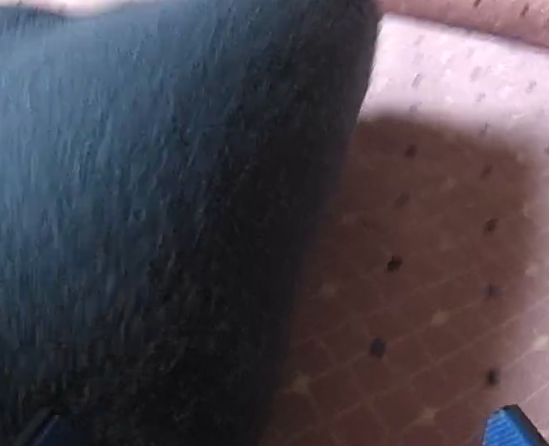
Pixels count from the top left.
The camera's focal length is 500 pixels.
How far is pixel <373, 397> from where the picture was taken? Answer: 19.0 cm
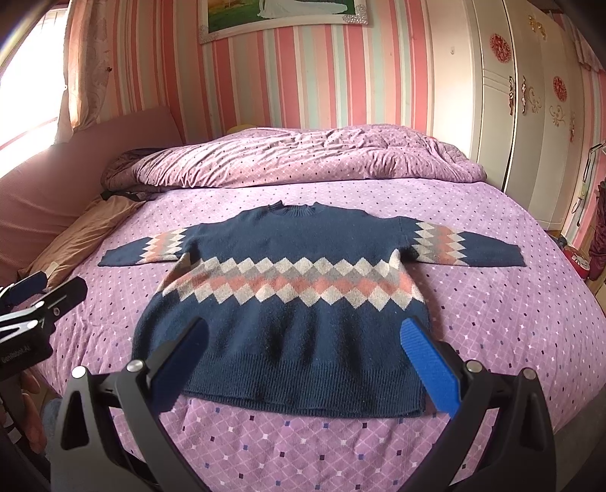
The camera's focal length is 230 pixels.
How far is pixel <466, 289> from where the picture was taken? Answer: 39.9 cm
